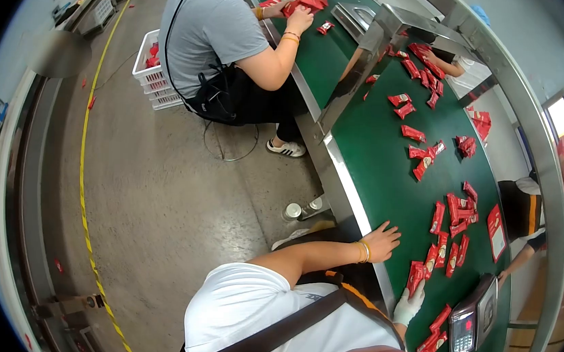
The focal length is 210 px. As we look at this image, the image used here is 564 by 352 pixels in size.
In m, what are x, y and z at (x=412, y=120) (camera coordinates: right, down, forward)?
(0.548, -0.236, 0.738)

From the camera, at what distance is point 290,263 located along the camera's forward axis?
372 mm

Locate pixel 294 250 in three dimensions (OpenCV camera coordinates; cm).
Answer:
(2.5, 15.8, 42.5)

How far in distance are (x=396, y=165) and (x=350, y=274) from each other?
415 mm

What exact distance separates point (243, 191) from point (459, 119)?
1326 millimetres

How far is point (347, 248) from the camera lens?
485 mm

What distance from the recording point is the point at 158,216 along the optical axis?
1082mm

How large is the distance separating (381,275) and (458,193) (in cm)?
55.4

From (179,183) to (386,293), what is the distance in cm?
117.3

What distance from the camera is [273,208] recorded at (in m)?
1.193

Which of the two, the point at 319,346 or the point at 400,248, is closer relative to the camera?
the point at 319,346

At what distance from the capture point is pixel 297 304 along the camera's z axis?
0.728ft

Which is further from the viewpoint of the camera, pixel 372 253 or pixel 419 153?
pixel 419 153

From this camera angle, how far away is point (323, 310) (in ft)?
0.739

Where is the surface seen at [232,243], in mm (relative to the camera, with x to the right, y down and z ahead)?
(-279, 375, 1107)

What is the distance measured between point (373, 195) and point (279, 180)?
0.686m

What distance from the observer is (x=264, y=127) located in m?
1.350

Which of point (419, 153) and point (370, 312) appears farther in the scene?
point (419, 153)

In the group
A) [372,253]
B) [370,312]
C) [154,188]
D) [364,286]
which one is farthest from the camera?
[154,188]

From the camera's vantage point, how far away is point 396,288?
0.519 m

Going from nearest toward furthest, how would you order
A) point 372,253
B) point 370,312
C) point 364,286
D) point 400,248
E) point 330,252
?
point 370,312 < point 330,252 < point 372,253 < point 400,248 < point 364,286

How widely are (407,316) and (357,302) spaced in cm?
37.6

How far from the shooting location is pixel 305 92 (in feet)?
2.192
